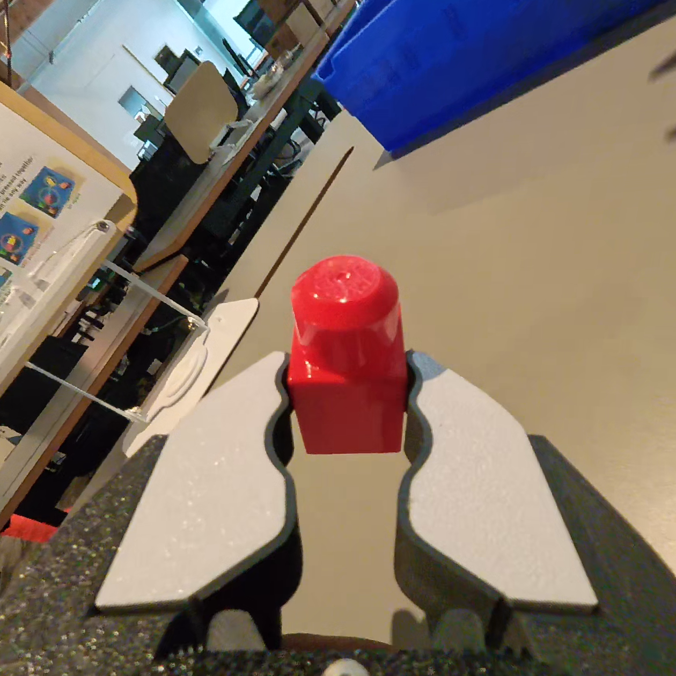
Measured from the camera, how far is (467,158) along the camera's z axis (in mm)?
359

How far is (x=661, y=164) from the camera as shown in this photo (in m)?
0.21

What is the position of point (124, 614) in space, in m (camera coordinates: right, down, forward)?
(-0.030, 0.039, 0.057)

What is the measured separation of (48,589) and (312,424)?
0.236 ft

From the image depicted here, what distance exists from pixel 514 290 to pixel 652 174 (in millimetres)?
79

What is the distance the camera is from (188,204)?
209.7 centimetres

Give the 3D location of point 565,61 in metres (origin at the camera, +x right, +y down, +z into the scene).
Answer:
(0.165, -0.195, 0.339)

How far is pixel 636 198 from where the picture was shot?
21.2cm

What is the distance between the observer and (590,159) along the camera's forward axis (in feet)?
0.83

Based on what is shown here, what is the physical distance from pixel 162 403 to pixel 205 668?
50.6 cm

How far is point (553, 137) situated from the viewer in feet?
0.96

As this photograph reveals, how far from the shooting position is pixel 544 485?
79 millimetres

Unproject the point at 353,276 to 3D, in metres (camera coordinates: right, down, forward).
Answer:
(0.004, -0.014, 0.106)

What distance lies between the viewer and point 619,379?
0.16 m

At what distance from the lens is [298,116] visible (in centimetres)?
208.4
